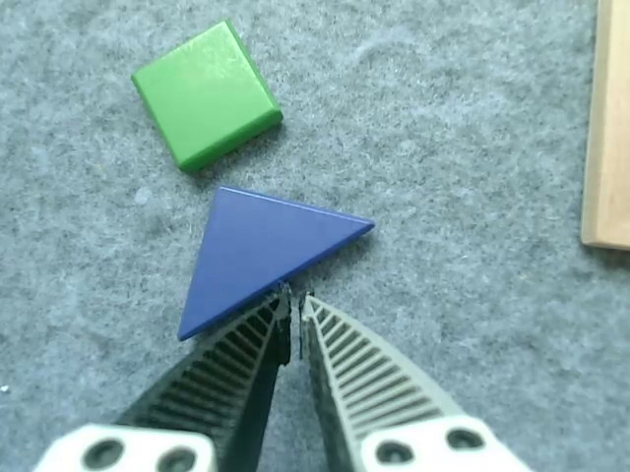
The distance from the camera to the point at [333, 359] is 96 mm.
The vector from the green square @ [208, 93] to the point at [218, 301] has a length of 62 mm.
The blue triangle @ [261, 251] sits 127 mm from the camera.
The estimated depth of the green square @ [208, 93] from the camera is 134 mm.
